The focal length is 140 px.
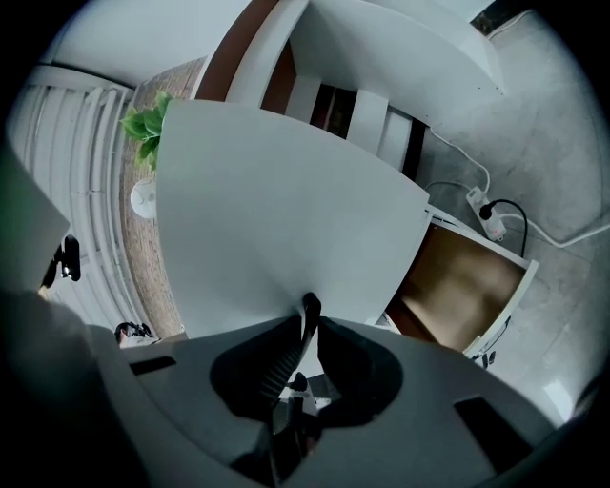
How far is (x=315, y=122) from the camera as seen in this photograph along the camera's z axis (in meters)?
0.602

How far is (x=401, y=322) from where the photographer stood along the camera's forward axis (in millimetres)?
365

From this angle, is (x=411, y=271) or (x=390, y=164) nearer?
(x=411, y=271)

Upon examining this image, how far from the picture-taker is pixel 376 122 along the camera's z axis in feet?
1.586

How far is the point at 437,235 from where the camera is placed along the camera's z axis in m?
0.336

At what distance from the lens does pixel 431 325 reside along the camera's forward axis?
0.295 meters

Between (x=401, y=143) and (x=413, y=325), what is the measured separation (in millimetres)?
839

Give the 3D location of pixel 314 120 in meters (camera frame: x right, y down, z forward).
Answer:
(0.037, -0.645, 0.598)

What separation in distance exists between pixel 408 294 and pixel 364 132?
66.8cm

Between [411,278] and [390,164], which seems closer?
[411,278]

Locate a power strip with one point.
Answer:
(480, 202)

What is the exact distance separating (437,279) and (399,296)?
0.151 metres

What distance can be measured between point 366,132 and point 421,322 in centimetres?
74.5

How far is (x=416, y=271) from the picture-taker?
1.270 feet

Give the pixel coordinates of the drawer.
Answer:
(467,281)

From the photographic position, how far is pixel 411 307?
14.72 inches

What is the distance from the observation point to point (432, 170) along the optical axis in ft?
1.694

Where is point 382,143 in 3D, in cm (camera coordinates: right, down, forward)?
(38.9, -52.9, 59.4)
